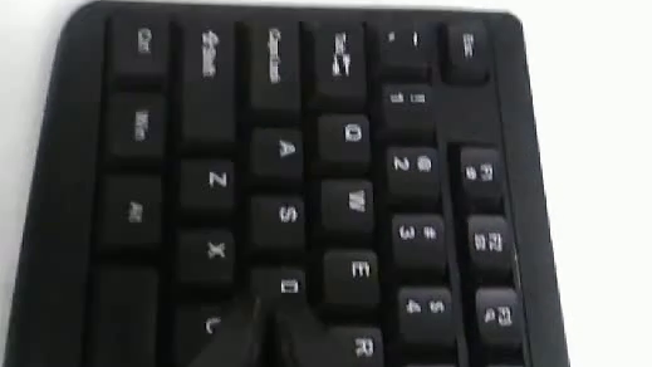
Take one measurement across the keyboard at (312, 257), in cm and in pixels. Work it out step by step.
True size ≈ 14.3 cm
Opposite edges: (23, 245), (553, 268)
Size in pixels = √((553 - 23)² + (268 - 245)²) = 530 px
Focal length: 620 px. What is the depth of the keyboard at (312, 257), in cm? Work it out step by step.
Depth = focal length · true size / size in pixels = 620 · 14.3 / 530 = 16.7 cm
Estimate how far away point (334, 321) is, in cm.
16.1
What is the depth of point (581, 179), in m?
0.201
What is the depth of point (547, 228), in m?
0.173
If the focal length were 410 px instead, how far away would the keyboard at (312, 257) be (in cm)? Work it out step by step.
Depth = focal length · true size / size in pixels = 410 · 14.3 / 530 = 11.1 cm
